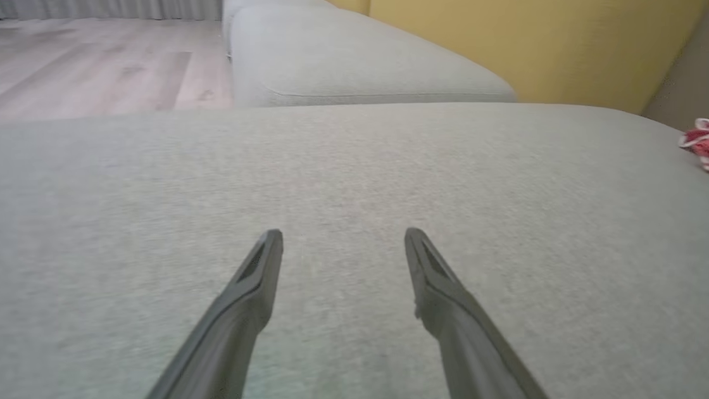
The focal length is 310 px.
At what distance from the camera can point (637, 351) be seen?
0.137m

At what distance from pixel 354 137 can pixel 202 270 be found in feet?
0.550

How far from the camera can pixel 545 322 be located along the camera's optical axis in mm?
143

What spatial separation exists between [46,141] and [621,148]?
530mm

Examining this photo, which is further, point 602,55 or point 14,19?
point 14,19

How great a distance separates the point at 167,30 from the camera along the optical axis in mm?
2323

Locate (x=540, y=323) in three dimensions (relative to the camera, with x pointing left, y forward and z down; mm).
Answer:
(-86, 142, 58)

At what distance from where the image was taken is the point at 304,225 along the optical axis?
0.173m

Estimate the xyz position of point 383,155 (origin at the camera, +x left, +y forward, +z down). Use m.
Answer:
(-0.023, 0.247, -0.035)

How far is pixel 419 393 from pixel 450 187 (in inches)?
5.53

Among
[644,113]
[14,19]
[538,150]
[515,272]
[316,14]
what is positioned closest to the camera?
[515,272]

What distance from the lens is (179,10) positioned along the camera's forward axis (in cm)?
272.6

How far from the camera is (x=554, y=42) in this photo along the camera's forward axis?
0.640m

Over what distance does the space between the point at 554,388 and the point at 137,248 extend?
0.652 feet

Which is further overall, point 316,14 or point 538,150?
point 316,14

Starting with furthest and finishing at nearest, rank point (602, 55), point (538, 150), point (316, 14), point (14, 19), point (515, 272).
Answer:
point (14, 19), point (316, 14), point (602, 55), point (538, 150), point (515, 272)

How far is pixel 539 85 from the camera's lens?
2.234ft

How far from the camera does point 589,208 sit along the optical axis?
0.219 meters

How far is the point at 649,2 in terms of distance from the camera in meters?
0.556

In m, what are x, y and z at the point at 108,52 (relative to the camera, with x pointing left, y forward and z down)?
(1.454, 1.753, -0.876)

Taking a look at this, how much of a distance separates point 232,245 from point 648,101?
978mm

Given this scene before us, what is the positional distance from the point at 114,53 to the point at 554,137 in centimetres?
227.0
